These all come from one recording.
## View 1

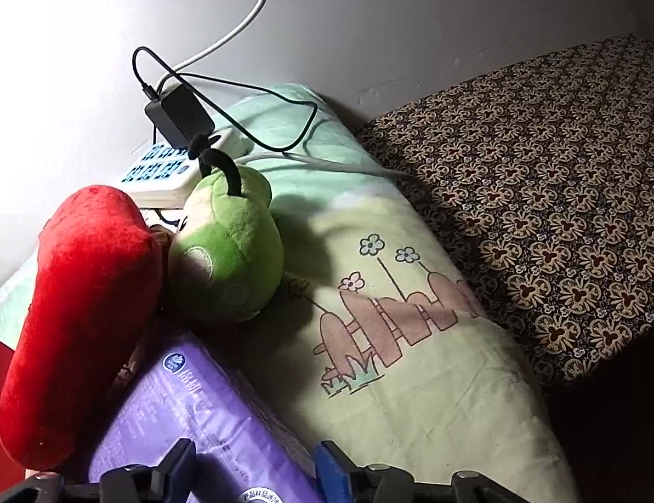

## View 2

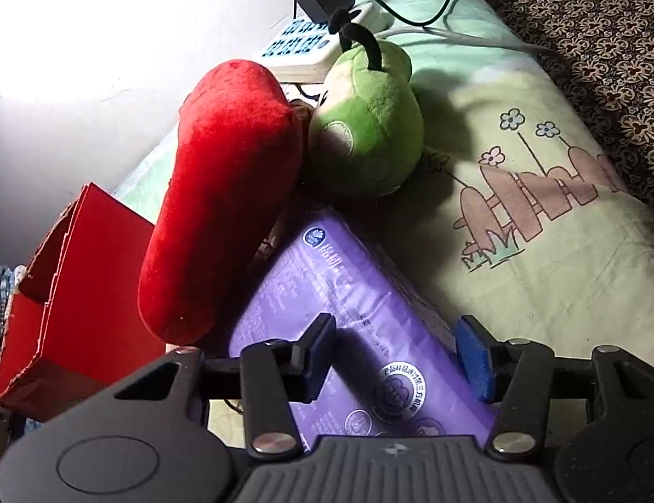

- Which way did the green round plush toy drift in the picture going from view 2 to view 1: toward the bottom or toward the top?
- Toward the bottom.
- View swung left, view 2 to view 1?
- No.
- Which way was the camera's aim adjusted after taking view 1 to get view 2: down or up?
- Down.
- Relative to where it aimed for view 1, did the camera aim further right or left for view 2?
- Left.
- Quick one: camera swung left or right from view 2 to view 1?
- Right.
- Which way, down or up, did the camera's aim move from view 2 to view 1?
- Up.
